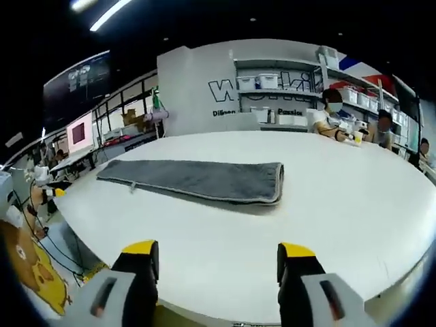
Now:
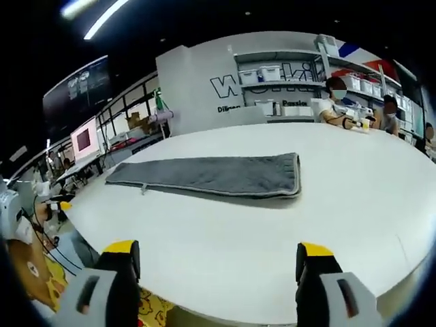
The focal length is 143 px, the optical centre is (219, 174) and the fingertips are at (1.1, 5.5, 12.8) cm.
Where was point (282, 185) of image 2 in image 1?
[263, 192]
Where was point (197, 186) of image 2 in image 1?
[182, 188]
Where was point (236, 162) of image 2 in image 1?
[222, 168]
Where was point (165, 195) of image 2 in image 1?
[153, 195]
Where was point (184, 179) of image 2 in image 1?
[171, 181]
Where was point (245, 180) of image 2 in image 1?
[228, 186]
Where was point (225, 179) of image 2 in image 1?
[210, 183]
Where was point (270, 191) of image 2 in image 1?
[249, 198]
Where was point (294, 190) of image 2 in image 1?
[273, 198]
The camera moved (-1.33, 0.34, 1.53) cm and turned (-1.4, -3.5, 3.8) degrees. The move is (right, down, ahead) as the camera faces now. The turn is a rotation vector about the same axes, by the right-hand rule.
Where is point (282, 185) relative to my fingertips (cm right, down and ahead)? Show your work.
Match in image 1: (263, 192)
Lens distortion: small
Corrected for the turn = (263, 192) rotated by (1.4, 3.5, -3.8) degrees = (274, 186)
Parallax in x = 274 − 282 = -8 px, too small to triangulate
Estimated depth ≈ 23.6 cm
Right of the camera ≈ 11.1 cm
Down from the camera ≈ 1.9 cm
Offset = (right, down, depth) − fingertips = (11.1, 1.9, 23.6) − (1.1, 5.5, 12.8) = (10.0, -3.6, 10.8) cm
Would closing now pinch that exact spot? no
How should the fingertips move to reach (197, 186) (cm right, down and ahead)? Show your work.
Match in image 1: (182, 188)
Lens distortion: small
Corrected for the turn = (182, 188) rotated by (1.4, 3.5, -3.8) degrees = (192, 186)
Parallax in x = 192 − 197 = -5 px, too small to triangulate
Estimated depth ≈ 30.4 cm
Right of the camera = (x − centre x) × depth / focal length = (197 − 219) × 30.4 / 143 = -4.7 cm
Down from the camera = (y − centre y) × depth / focal length = (186 − 174) × 30.4 / 143 = 2.6 cm
Offset = (right, down, depth) − fingertips = (-4.7, 2.6, 30.4) − (1.1, 5.5, 12.8) = (-5.8, -2.9, 17.6) cm
Would closing now pinch that exact spot? no
